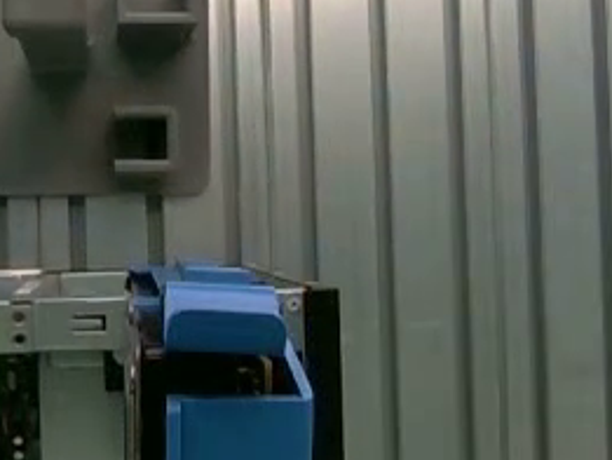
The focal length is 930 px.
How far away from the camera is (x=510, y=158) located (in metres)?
0.51

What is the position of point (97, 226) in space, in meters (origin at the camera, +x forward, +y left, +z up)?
(0.462, 0.106, 0.002)

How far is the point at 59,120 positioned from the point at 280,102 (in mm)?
114

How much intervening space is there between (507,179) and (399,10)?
0.10 metres

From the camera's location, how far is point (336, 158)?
0.49 metres

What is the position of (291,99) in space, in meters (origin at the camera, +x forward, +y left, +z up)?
(0.485, 0.008, 0.067)

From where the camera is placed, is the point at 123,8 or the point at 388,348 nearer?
the point at 123,8

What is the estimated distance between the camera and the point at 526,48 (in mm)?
511

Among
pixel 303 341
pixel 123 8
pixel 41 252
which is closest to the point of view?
pixel 303 341

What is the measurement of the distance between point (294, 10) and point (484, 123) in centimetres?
11.5

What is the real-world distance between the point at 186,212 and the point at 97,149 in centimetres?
5.6

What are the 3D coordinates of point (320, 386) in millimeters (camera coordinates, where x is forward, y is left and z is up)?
(314, -4, -52)

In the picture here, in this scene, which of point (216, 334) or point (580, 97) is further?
point (580, 97)

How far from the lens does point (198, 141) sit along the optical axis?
1.542 ft

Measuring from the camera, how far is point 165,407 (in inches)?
5.04

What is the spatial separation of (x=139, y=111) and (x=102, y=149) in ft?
0.14

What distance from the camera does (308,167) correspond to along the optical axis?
489mm

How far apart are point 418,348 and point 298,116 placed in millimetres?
135

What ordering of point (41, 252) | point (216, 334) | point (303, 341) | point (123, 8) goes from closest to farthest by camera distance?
1. point (216, 334)
2. point (303, 341)
3. point (123, 8)
4. point (41, 252)

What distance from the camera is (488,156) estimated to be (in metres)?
0.51

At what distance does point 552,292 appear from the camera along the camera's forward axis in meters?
0.51

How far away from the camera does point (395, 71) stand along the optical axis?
496mm

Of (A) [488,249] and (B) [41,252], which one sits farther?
(A) [488,249]
